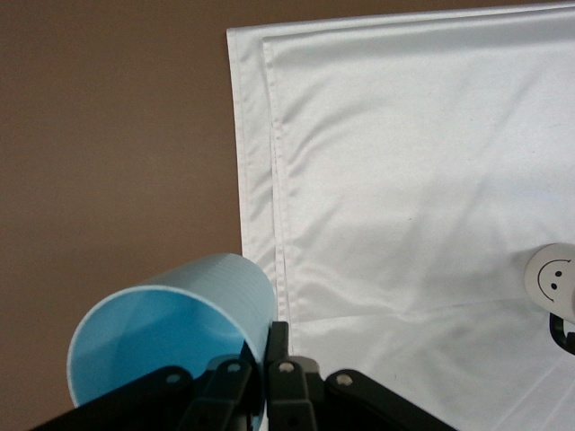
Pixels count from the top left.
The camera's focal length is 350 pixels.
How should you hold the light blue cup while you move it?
Grip its wall gently but securely.
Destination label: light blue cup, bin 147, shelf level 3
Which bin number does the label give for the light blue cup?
The label says the light blue cup goes in bin 147.
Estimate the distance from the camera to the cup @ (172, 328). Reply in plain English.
In camera coordinates, the cup @ (172, 328) has a depth of 7.6 inches.
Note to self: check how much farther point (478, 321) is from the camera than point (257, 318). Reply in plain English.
Compared with point (257, 318), point (478, 321) is farther from the lens by 12.1 inches.
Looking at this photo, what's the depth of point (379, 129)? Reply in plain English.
Measured from the camera, point (379, 129) is 16.8 inches away.
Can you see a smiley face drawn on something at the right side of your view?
Yes, a simple black one.
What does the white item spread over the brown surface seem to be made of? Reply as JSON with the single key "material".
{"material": "fabric"}
